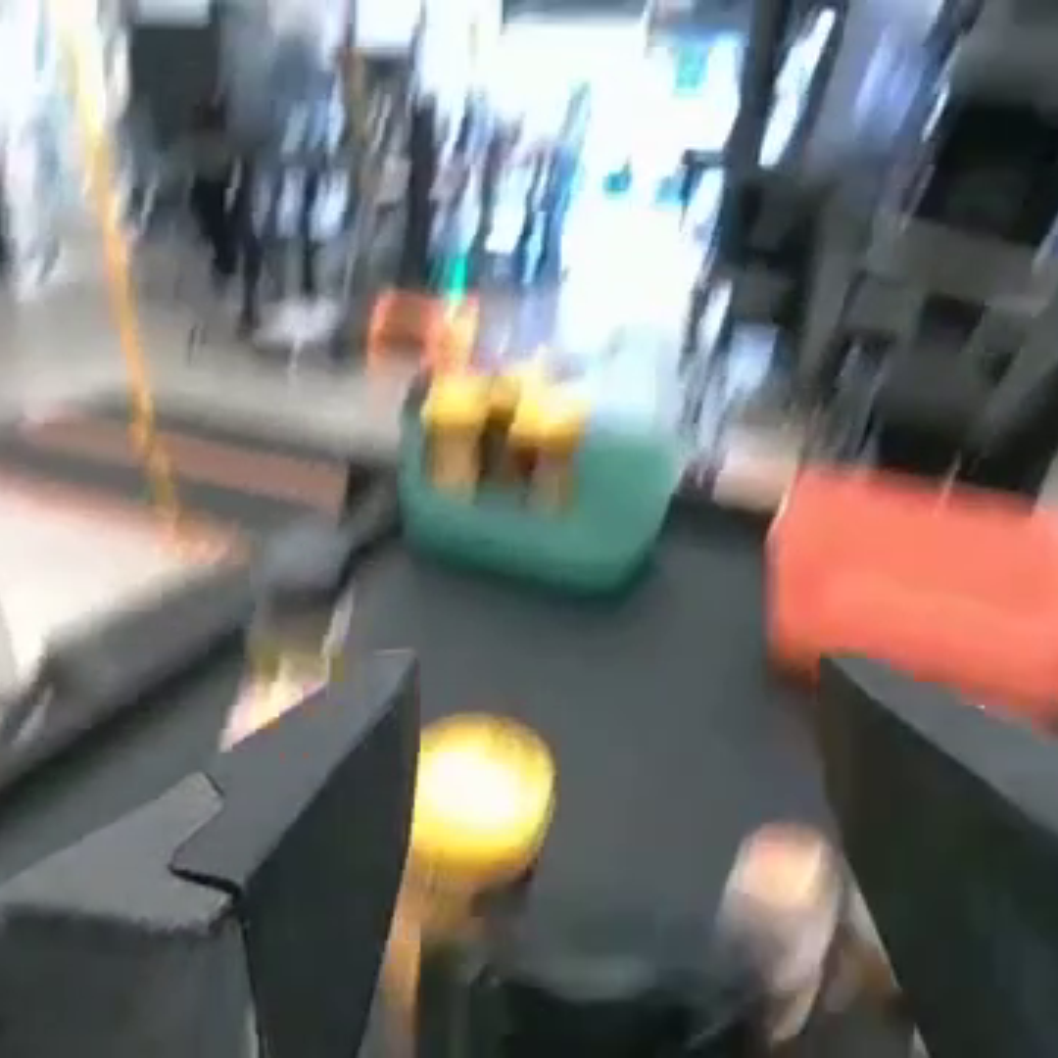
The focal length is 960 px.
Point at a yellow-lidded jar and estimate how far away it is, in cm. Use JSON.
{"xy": [459, 395], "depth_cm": 71.5}
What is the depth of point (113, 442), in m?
3.339
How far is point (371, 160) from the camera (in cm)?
422.6
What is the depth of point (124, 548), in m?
2.607
